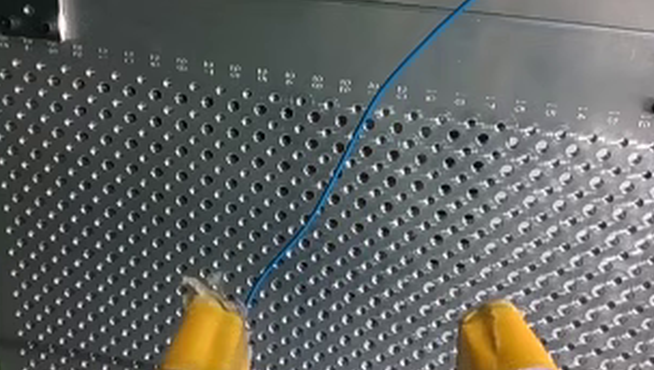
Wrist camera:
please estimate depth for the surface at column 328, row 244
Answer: 19.6in
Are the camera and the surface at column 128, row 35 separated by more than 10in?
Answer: yep
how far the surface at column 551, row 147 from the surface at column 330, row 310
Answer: 8.3in
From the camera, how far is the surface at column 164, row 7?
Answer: 18.3in
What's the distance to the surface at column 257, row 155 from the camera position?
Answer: 19.1in
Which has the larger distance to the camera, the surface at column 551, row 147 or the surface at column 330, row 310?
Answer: the surface at column 330, row 310
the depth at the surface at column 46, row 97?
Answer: 19.8in
